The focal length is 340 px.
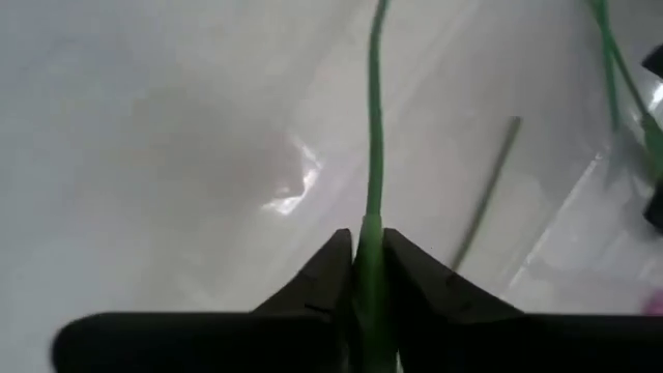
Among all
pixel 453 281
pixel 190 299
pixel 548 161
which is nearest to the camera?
pixel 453 281

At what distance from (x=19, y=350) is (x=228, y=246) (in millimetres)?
103

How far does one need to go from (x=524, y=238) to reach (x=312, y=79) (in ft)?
0.662

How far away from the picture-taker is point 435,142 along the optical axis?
21.5 cm

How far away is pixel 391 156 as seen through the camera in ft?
0.674

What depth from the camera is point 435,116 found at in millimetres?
212

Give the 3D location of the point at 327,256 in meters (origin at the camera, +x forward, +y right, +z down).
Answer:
(0.083, -0.002, 0.017)

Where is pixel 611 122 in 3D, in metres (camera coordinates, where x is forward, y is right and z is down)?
(0.271, 0.225, -0.055)

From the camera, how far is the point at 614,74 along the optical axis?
0.263 meters

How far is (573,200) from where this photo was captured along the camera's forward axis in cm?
27.0

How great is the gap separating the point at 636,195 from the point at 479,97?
204 millimetres

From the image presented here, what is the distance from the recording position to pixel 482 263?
0.808 feet

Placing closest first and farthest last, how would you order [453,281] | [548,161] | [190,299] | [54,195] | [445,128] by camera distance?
1. [453,281]
2. [54,195]
3. [190,299]
4. [445,128]
5. [548,161]

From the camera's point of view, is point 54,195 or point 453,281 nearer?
point 453,281

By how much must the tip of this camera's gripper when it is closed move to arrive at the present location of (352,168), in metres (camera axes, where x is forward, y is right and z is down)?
(0.089, -0.001, -0.031)

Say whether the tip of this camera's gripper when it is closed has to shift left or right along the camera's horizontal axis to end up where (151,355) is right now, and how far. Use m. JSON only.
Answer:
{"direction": "left", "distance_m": 0.030}

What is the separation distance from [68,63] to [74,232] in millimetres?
76

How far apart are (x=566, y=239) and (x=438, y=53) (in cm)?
19.3

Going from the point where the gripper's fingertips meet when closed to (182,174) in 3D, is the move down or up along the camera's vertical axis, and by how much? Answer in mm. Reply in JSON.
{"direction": "up", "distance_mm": 26}

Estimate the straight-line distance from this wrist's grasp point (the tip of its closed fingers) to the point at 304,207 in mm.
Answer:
88

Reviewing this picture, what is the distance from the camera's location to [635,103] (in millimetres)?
277

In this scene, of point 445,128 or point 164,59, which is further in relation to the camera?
point 445,128

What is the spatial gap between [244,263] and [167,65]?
0.352ft

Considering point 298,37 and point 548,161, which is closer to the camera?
point 298,37

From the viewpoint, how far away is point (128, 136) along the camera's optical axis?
0.155 metres

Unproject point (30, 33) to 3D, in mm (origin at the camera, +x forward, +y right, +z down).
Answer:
(137, -127, -65)

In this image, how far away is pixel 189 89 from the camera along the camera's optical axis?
6.34 inches
